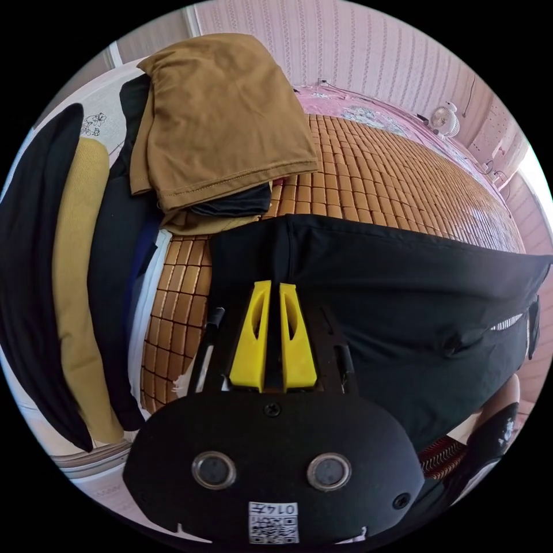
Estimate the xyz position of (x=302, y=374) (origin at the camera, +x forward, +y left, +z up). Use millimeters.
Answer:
(63, -10, -40)

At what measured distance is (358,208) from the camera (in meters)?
0.23

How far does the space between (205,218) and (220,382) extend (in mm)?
205

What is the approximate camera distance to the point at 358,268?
183 mm

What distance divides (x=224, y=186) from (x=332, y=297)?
0.561ft

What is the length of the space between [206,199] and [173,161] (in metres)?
0.06

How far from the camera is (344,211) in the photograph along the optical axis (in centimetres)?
23.1

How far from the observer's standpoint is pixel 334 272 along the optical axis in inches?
7.24

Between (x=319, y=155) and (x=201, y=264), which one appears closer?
(x=201, y=264)

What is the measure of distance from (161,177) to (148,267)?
12.9 cm

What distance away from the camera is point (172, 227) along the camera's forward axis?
211mm

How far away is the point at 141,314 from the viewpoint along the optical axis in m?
0.18

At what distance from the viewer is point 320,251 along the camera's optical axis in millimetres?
193

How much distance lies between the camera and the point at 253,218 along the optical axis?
0.707 feet

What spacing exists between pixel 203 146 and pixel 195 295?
181 mm

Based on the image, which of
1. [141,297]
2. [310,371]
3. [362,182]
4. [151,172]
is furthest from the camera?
[362,182]

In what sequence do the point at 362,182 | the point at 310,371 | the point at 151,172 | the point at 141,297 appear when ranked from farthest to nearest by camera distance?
the point at 362,182
the point at 141,297
the point at 151,172
the point at 310,371

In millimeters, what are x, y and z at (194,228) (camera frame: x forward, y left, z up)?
(206, 119, 75)

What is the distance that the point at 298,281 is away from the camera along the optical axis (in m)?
0.18

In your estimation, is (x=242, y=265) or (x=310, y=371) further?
(x=242, y=265)

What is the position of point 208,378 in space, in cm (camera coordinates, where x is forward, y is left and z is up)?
(5.8, 3.0, -4.1)

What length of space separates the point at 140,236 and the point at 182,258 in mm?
87

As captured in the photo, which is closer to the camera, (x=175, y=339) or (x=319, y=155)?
(x=175, y=339)
